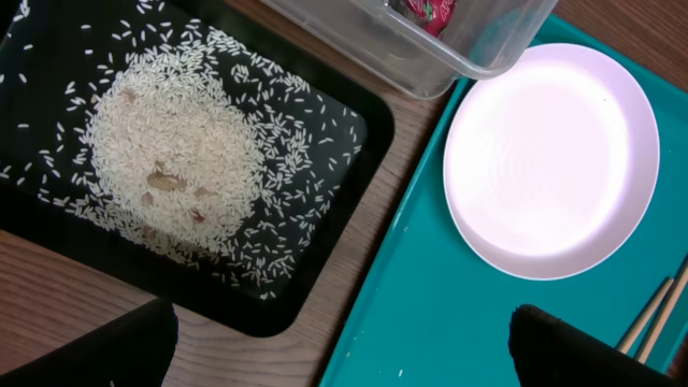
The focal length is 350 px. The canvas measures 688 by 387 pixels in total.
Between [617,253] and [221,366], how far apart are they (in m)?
0.362

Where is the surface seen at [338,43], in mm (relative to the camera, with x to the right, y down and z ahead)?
(-5, -112, 259)

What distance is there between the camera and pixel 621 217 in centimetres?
29.5

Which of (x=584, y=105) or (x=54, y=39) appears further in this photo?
(x=584, y=105)

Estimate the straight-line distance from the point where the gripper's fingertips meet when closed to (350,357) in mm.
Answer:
224

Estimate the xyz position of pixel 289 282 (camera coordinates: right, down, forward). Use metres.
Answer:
(-0.044, 0.070, 0.279)

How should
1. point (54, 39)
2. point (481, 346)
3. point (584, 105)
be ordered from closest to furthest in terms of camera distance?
point (54, 39)
point (584, 105)
point (481, 346)

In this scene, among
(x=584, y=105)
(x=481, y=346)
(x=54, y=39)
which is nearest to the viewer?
(x=54, y=39)

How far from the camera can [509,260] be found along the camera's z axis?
29.0cm

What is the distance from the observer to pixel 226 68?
25.2 centimetres

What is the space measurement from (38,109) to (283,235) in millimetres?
191

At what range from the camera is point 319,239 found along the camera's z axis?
277 mm

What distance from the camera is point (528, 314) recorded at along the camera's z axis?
0.287 feet

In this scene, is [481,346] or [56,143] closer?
[56,143]

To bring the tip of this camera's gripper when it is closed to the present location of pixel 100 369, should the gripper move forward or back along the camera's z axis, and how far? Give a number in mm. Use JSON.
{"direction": "back", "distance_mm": 29}

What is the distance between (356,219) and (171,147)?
149 millimetres

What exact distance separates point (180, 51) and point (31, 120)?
112 millimetres

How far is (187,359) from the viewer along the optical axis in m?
0.279

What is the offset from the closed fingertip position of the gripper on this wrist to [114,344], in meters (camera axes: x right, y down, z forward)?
(-0.046, -0.003, -0.025)

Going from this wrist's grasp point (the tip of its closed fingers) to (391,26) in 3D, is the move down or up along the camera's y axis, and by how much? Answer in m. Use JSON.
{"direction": "up", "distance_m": 0.115}

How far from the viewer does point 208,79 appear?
25.1 cm

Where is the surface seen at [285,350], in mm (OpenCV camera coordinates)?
(-49, 130, 289)

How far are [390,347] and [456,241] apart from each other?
4.20 inches

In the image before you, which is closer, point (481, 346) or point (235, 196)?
point (235, 196)

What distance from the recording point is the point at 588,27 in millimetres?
290

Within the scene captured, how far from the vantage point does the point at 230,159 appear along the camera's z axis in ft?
0.854

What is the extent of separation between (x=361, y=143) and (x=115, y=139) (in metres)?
0.179
